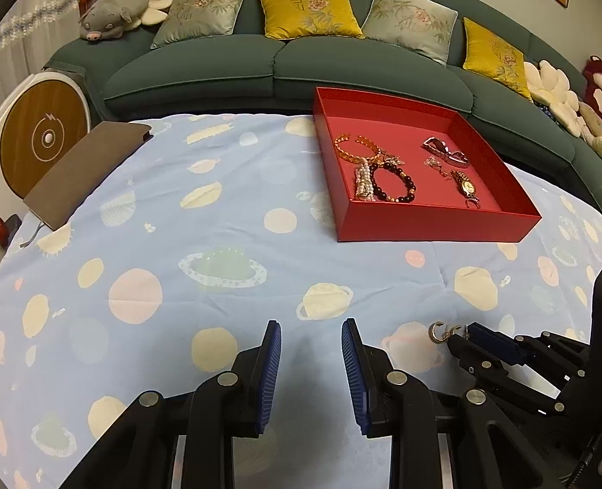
Depth to the spot at (368, 447), please.

13.1 cm

Which object has the greater depth, the spot at (306, 53) or the spot at (137, 320)?

the spot at (306, 53)

Which object, the spot at (212, 151) or the spot at (301, 446), has more distance to the camera?

the spot at (212, 151)

How much further from the lens than the spot at (241, 449) is the spot at (462, 317)?

6.1 cm

Please determine how far apart the spot at (137, 320) and the spot at (306, 53) are.

89.7 cm

Please compute the straight-line distance between the spot at (212, 151) and the spot at (241, 449).

30.7 cm

